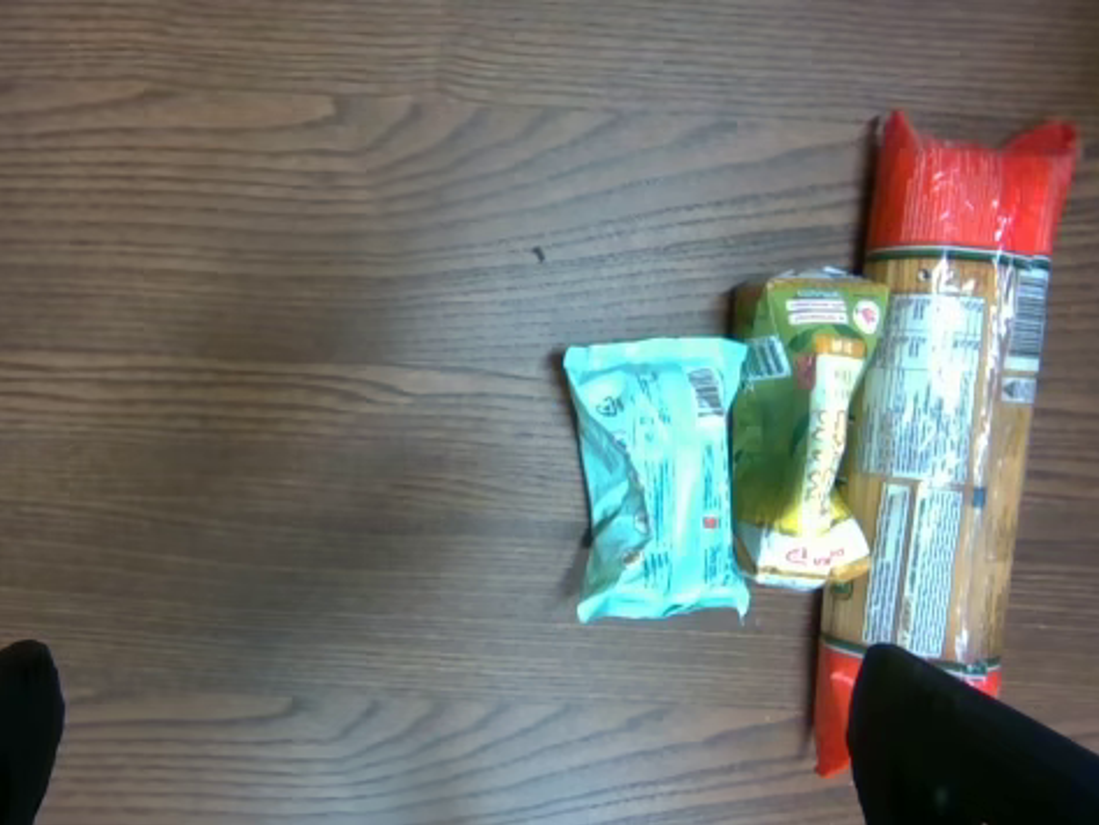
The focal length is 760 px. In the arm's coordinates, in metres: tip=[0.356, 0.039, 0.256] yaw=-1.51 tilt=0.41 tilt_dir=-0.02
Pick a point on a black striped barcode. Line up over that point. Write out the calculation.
Black striped barcode: pixel (1025, 348)
Going straight down, the gripper lands at: (422, 463)
Gap right in the image ≈ 0.264 m
Gap up in the image ≈ 0.055 m
Image right, in the arm's axes = (cos(yaw), sin(yaw)) = (cos(-1.51), sin(-1.51)) = (0.061, -0.998)
Image up, in the arm's axes = (-sin(yaw), cos(yaw)) = (0.998, 0.061)
Move = gap right × image right + gap up × image up = 0.264 × (0.061, -0.998) + 0.055 × (0.998, 0.061) = (0.071, -0.260) m
Goal = tip + move = (0.356, 0.039) + (0.071, -0.260) = (0.427, -0.221) m
Length of the move = √(0.071² + (-0.260)²) = 0.270 m
Lined up already (within 0.02 m)? 0.270 ≥ 0.02, so no
